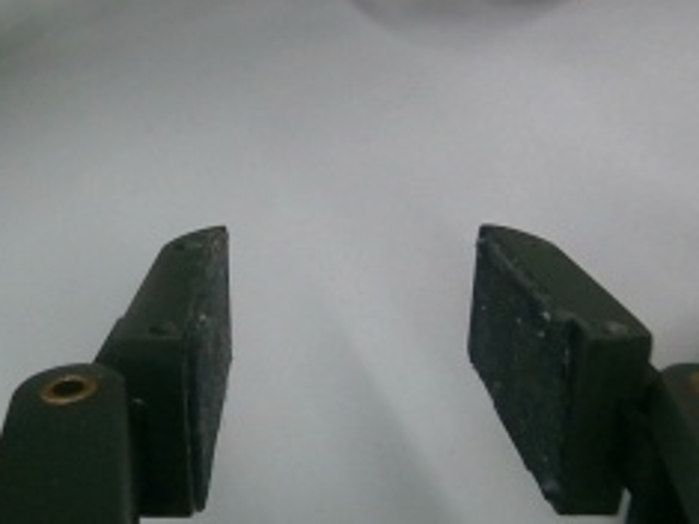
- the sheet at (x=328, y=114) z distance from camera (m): 0.238
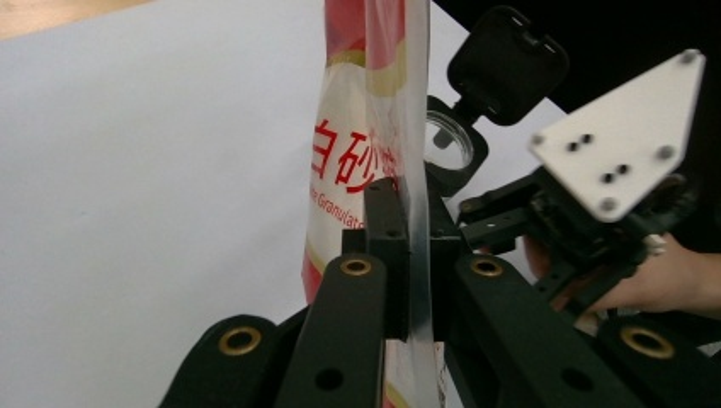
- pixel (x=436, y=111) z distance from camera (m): 0.298
